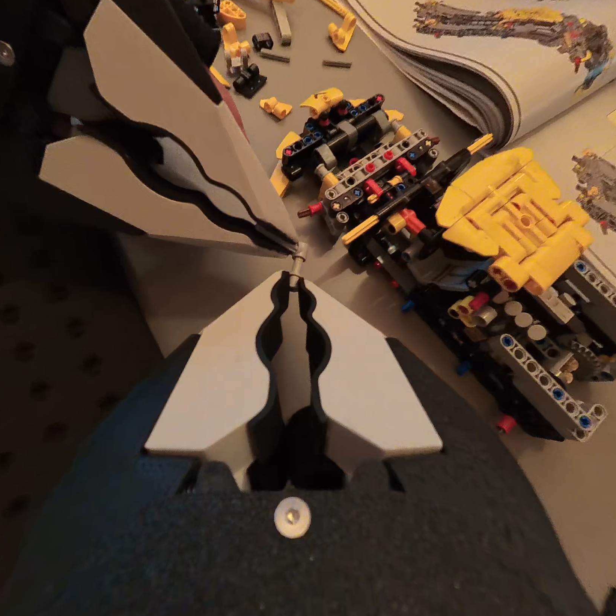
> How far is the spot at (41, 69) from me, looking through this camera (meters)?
The camera is 0.099 m from the spot at (41, 69).
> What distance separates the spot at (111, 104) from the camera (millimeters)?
I'd estimate 102 mm.
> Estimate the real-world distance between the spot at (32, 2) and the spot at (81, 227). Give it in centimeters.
Straight line: 10.3 cm.
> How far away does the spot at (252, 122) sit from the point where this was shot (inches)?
Roughly 8.6 in from the viewpoint.
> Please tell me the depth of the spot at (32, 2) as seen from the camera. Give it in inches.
Close to 3.3 in.
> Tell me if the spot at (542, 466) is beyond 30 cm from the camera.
No
